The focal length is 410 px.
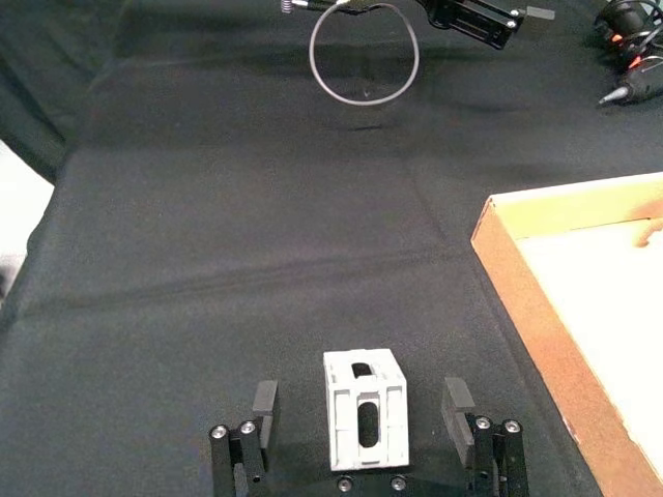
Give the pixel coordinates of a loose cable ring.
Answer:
[365, 53]

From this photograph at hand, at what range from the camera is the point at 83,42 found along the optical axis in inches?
32.00

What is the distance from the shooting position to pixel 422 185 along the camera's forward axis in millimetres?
293

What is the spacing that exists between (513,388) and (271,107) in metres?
0.277

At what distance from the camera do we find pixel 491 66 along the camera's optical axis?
15.82 inches

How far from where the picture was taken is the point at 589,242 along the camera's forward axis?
10.39 inches

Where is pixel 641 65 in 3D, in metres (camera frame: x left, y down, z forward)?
(-0.280, -0.166, 0.364)

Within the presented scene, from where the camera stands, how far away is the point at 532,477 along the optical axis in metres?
0.180

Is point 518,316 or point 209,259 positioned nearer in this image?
point 518,316

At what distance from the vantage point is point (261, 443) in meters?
0.128

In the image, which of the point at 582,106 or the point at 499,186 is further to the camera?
the point at 582,106

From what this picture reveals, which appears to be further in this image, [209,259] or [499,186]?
[499,186]

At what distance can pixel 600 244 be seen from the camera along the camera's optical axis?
263 millimetres

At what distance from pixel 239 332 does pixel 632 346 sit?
0.214 m

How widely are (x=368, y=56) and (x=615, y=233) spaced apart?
10.64 inches

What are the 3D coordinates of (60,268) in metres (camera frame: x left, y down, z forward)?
(0.160, 0.011, 0.240)

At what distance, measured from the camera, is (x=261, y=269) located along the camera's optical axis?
0.244 meters

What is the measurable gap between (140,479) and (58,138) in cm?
105.1
